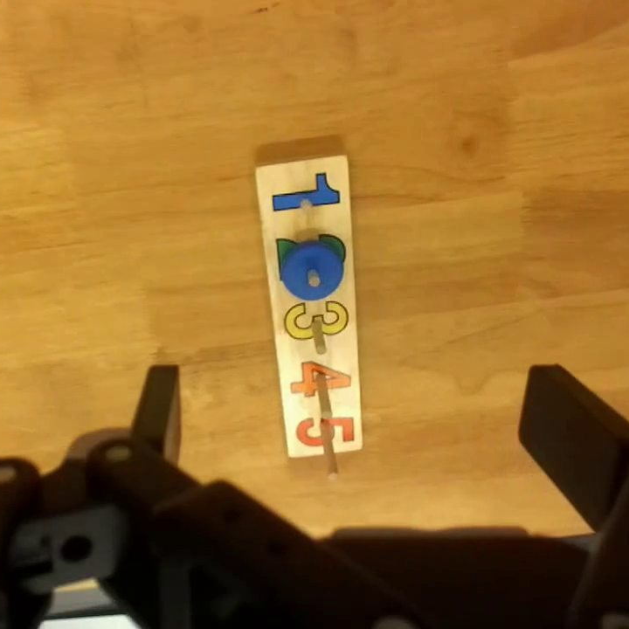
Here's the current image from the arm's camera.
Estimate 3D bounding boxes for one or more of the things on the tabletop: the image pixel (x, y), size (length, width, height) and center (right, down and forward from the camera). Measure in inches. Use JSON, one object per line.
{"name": "wooden number peg board", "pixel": [305, 210], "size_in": [8.5, 2.2, 0.7], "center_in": [0.0, 0.3, 16.7]}

